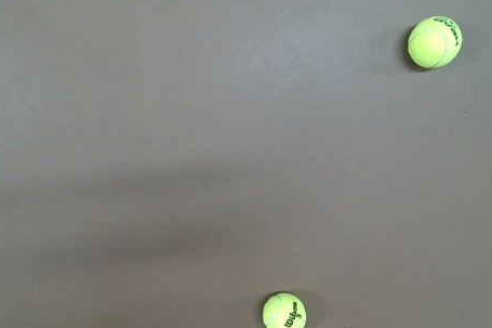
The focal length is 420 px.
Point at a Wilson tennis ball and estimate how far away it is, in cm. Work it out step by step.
Pixel: (436, 40)
Opposite edges: (435, 16), (435, 67)
Span in the image = 67 − 16 = 51 px
True span ≈ 6.6 cm
Depth = focal length × true span / span in the image = 420 × 6.6 / 51 = 54.4 cm
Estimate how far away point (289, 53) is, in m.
0.608
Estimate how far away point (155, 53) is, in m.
0.613
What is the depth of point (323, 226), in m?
0.665
